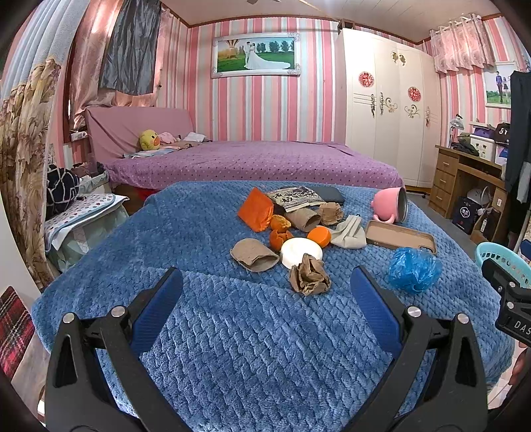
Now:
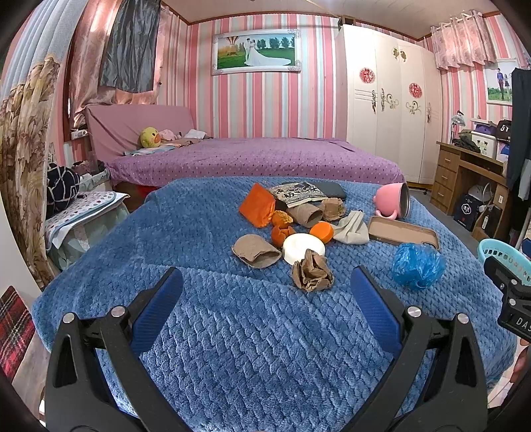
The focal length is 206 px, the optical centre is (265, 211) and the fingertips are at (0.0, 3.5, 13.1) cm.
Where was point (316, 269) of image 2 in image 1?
[313, 273]
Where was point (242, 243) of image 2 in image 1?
[241, 247]
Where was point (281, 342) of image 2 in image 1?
[278, 344]
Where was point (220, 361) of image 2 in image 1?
[218, 363]
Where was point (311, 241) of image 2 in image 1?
[309, 245]
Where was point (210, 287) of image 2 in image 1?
[209, 290]
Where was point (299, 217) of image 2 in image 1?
[297, 221]
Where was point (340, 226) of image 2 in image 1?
[337, 231]
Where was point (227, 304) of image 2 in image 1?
[225, 307]
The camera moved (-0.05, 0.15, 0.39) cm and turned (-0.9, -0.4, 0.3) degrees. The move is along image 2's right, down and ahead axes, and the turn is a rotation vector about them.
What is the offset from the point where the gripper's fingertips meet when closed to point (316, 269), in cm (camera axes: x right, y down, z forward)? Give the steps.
In image 1: (313, 273)
Lens distortion: small
Without the rotation = (313, 273) rotated by (0.9, 0.4, -0.3) degrees = (315, 269)
Disparity in x = 315 - 316 = -1 px, too small to triangulate
Estimated depth ~ 21.3 cm
Right of the camera ~ 5.5 cm
Down from the camera ~ 6.3 cm
Offset = (right, down, depth) - fingertips = (5.5, 6.3, 21.3) - (0.0, 3.5, 13.1) = (5.5, 2.8, 8.2) cm
Is that point where the fingertips would close? no
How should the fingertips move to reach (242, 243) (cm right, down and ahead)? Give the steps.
In image 1: (241, 247)
Lens distortion: small
Without the rotation = (241, 247) rotated by (0.9, 0.4, -0.3) degrees = (243, 244)
Disparity in x = 243 - 242 = 1 px, too small to triangulate
Estimated depth ~ 27.9 cm
Right of the camera = (x - centre x) * depth / focal length = (242 - 265) * 27.9 / 206 = -3.1 cm
Down from the camera = (y - centre y) * depth / focal length = (243 - 211) * 27.9 / 206 = 4.3 cm
Offset = (right, down, depth) - fingertips = (-3.1, 4.3, 27.9) - (0.0, 3.5, 13.1) = (-3.1, 0.8, 14.8) cm
Is that point where the fingertips would close? no
